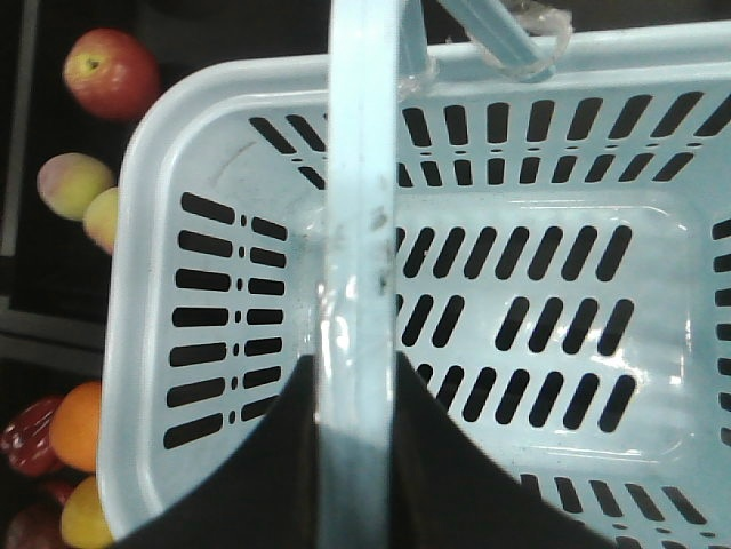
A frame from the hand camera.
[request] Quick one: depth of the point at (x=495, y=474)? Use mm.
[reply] approximately 75 mm
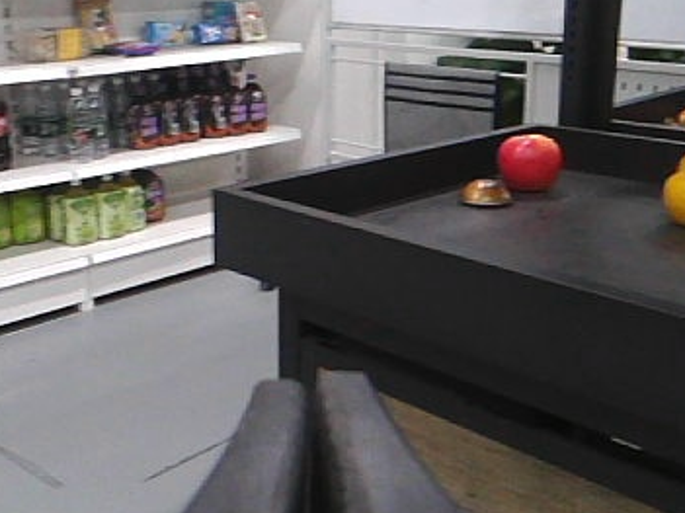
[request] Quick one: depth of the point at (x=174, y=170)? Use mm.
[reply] approximately 3392 mm
